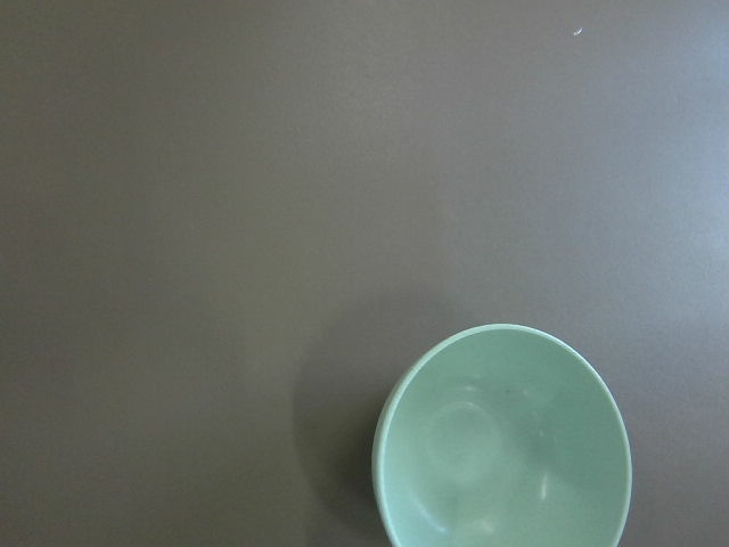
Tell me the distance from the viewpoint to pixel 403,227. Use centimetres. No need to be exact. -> 32 cm
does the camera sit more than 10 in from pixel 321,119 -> yes
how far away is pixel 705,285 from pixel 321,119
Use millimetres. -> 292 mm
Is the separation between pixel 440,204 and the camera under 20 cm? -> no
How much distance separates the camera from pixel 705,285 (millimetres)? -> 375 mm
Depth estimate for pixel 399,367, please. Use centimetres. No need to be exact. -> 30 cm
